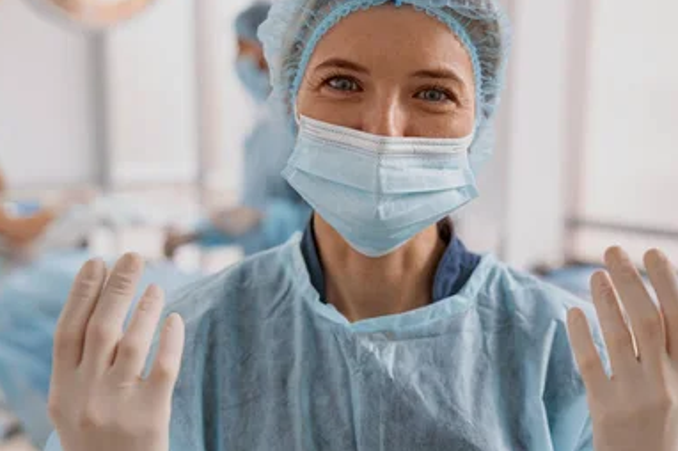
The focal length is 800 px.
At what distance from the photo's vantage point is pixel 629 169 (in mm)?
3323

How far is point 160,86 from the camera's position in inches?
195

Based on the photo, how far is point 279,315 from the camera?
35.6 inches

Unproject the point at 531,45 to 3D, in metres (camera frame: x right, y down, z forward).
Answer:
(0.54, -0.51, 2.24)

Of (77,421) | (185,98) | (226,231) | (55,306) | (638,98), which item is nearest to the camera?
(77,421)

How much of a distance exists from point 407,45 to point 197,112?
353cm

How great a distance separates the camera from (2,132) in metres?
4.68

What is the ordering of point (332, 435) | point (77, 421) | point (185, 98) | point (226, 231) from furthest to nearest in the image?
point (185, 98), point (226, 231), point (332, 435), point (77, 421)

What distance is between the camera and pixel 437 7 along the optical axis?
827mm

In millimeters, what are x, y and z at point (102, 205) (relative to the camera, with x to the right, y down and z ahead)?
(-847, -72, 2961)

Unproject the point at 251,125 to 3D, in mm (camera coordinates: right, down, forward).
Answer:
(-306, -352, 2858)

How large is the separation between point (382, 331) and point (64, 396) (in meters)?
0.32

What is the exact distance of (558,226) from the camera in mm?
3125

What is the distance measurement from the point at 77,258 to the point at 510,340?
6.42ft

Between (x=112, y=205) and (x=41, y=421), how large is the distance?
3.56 ft

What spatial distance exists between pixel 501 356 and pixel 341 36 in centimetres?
38

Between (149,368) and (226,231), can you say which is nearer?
(149,368)

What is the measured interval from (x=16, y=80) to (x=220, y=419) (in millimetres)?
4293

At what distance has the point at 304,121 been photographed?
0.88 metres

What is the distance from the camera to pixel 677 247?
3191mm

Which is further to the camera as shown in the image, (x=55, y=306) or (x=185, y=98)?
(x=185, y=98)

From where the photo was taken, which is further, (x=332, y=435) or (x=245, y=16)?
(x=245, y=16)

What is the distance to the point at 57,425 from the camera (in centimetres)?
71
